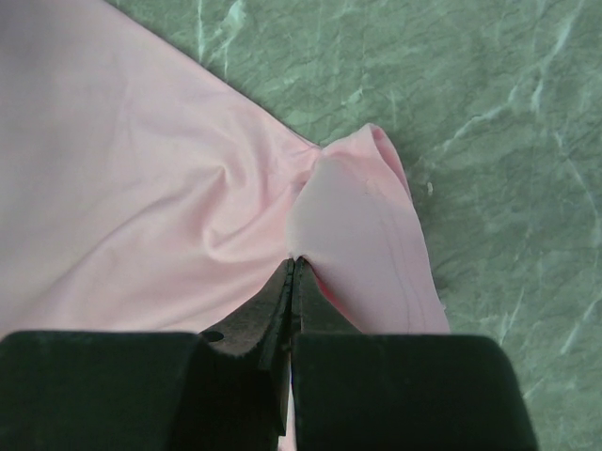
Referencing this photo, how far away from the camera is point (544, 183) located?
0.255 metres

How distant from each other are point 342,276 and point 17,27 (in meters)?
0.318

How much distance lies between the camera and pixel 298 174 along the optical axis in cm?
26.5

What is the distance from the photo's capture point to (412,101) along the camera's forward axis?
0.257 metres

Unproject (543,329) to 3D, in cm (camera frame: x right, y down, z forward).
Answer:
(17.2, 7.7, 26.8)

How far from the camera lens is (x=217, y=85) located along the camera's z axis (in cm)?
27.0

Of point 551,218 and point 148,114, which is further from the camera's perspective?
point 148,114

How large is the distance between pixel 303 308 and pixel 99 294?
0.875 feet

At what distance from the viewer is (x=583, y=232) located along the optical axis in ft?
0.840

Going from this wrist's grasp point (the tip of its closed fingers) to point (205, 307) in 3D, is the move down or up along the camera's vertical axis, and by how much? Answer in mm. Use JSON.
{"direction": "down", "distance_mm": 46}

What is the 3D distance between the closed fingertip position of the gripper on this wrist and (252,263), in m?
0.131

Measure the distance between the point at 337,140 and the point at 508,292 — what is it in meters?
0.166

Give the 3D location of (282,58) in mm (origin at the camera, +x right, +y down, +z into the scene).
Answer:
(-19, -118, 263)

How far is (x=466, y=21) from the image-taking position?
247 mm

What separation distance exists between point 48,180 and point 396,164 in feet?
0.892

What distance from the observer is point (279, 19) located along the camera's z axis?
25.9 centimetres

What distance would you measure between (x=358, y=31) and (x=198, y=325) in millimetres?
246

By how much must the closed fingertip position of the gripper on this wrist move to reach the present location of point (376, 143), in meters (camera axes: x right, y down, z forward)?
(0.048, -0.069, 0.083)

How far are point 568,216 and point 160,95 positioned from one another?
0.307 metres

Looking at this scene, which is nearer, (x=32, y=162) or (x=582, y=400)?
(x=582, y=400)

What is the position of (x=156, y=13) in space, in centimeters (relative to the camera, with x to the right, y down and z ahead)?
(-11.1, -15.4, 26.8)

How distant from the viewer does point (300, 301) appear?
99 mm

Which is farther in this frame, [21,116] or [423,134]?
[21,116]

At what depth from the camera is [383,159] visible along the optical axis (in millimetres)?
227

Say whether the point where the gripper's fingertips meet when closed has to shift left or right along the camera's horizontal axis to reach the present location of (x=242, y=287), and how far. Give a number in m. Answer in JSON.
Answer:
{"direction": "left", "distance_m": 0.044}
